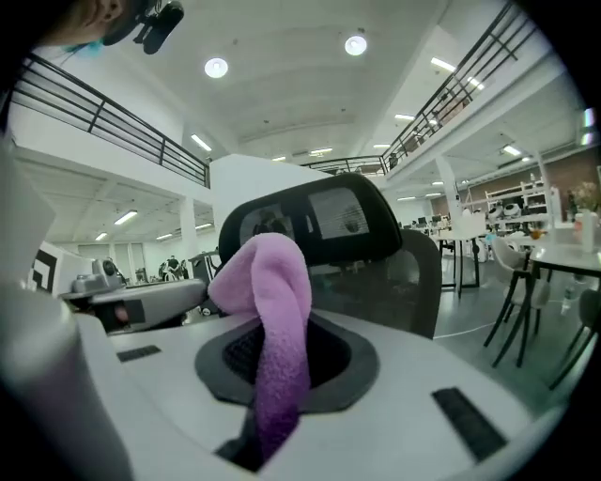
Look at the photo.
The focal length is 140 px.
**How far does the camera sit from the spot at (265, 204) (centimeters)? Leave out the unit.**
28.8

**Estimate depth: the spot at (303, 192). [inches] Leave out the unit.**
10.4

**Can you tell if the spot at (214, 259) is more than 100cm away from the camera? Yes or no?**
Yes.

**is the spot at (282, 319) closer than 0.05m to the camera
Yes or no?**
No.

